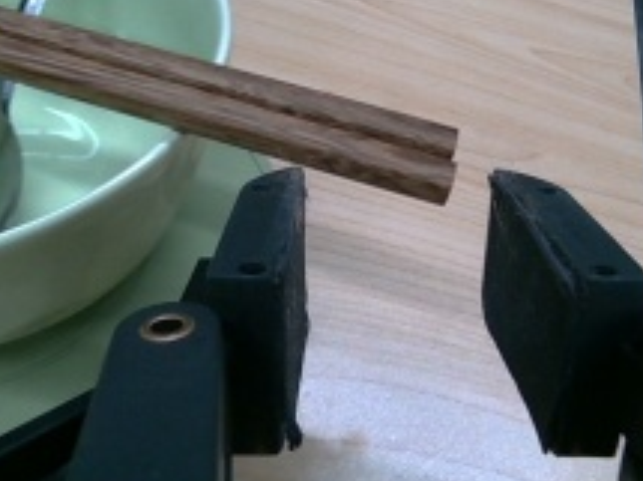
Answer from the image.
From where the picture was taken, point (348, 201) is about 19.8 centimetres away.
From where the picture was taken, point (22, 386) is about 14.8 centimetres away.
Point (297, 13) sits 25.1 centimetres from the camera.
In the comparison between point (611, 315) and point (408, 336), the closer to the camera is point (611, 315).
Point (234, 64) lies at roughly 22.8 centimetres from the camera.
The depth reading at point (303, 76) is 22.9 centimetres.
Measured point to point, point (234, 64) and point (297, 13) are 4.1 centimetres apart.
